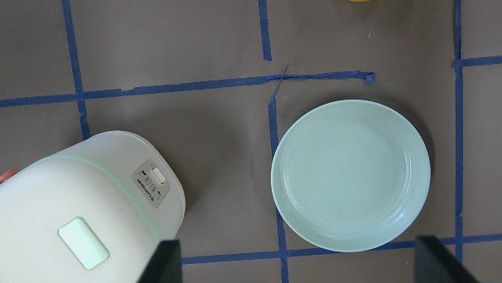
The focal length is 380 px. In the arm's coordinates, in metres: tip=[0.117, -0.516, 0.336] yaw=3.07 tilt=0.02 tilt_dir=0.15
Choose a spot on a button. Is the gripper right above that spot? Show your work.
Button: at (155, 171)
Where the gripper would land: (283, 125)
Gap right in the picture ≈ -0.146 m
Gap up in the picture ≈ -0.040 m
Picture right, in the arm's axes = (cos(yaw), sin(yaw)) = (cos(3.07), sin(3.07)) = (-0.997, 0.072)
Picture up, in the arm's axes = (-sin(yaw), cos(yaw)) = (-0.072, -0.997)
Move = gap right × picture right + gap up × picture up = -0.146 × (-0.997, 0.072) + (-0.040) × (-0.072, -0.997) = (0.148, 0.029) m
Goal = tip + move = (0.117, -0.516) + (0.148, 0.029) = (0.265, -0.487) m
Distance to move = √(0.148² + 0.029²) = 0.151 m
Lined up (within 0.02 m)? 0.151 ≥ 0.02, so no
